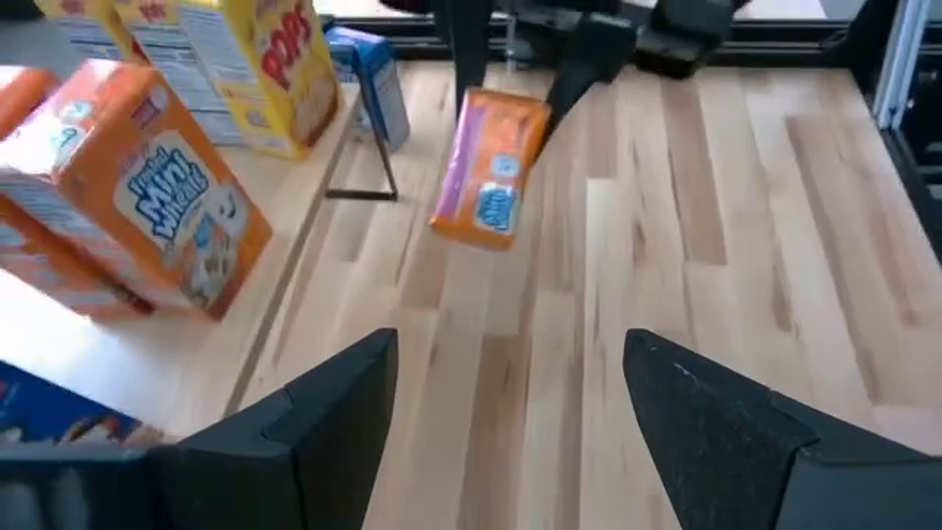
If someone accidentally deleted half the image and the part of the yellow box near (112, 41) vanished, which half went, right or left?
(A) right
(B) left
(B)
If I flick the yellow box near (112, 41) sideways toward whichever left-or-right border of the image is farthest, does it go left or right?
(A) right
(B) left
(A)
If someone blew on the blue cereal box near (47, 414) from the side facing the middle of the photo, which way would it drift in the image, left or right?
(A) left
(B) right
(A)
